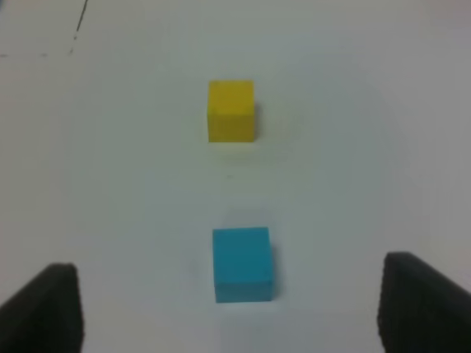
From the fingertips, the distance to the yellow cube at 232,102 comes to 0.321 metres.
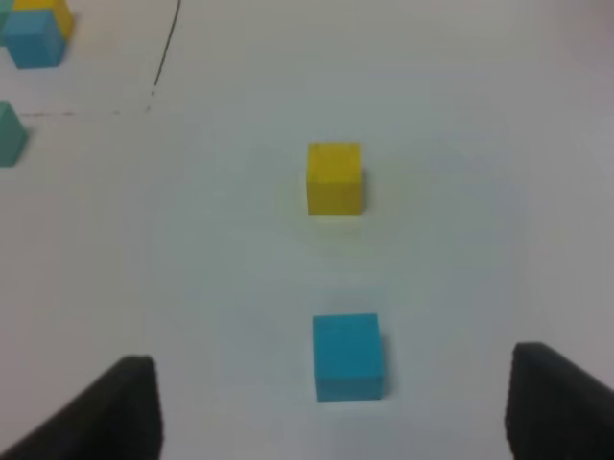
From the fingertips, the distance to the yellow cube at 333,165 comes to 0.324 metres.
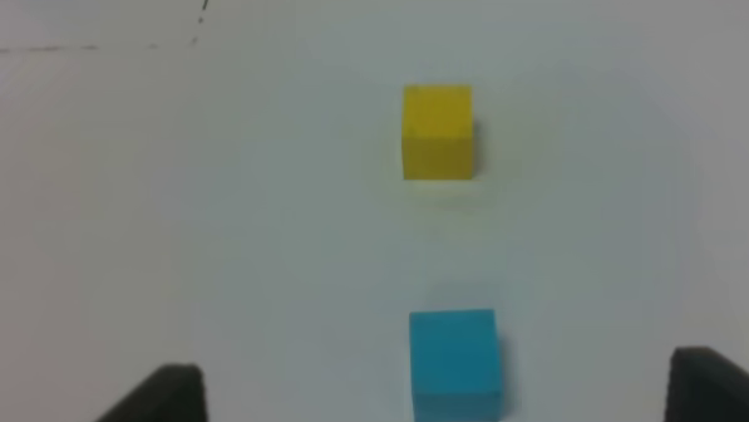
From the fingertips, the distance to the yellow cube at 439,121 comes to 0.320 metres.
